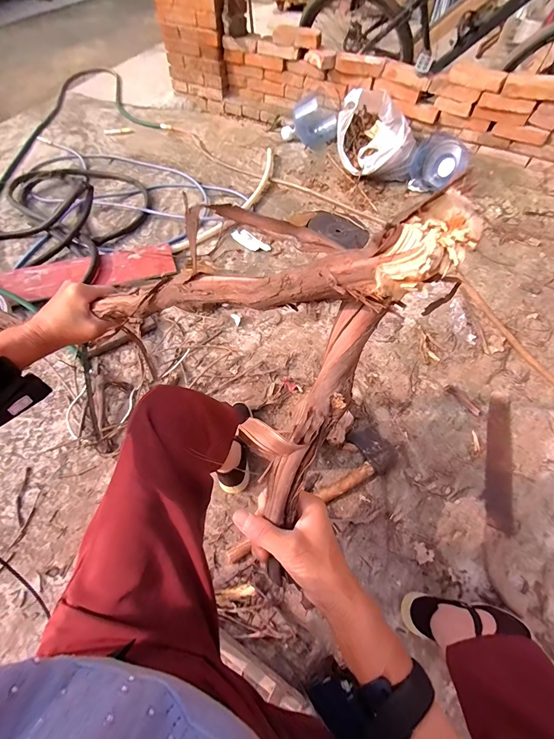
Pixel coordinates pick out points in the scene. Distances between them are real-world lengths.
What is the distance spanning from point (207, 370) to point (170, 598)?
709 millimetres

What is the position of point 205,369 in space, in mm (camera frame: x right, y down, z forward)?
(-228, 1, 1068)

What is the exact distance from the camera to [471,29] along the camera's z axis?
1.505 m

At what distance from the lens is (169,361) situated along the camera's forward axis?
3.509 feet

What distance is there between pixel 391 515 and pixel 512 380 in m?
0.600

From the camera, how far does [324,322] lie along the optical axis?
46.75 inches

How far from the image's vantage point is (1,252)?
1366 mm

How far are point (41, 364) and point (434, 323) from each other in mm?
1310

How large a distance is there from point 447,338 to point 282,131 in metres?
1.541

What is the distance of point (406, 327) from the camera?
3.846ft

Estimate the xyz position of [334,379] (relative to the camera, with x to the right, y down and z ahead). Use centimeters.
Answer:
(3.9, 0.7, 22.2)

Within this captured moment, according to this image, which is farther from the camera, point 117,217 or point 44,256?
point 117,217

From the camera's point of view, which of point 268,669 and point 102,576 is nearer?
point 102,576

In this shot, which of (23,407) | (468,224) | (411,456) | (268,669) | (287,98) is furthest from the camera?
(287,98)

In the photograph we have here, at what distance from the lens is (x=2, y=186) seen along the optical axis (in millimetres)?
1588

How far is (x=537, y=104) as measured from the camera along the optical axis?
147.3 centimetres

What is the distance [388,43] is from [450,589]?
9.072 feet

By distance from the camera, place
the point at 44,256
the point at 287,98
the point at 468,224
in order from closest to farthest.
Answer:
the point at 468,224 → the point at 44,256 → the point at 287,98

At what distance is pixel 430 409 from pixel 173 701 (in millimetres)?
924

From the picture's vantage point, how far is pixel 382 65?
1.632 meters

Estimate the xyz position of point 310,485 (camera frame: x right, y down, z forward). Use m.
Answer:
(0.087, 0.304, 0.878)

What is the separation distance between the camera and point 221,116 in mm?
2098

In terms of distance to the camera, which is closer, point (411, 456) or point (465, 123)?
point (411, 456)
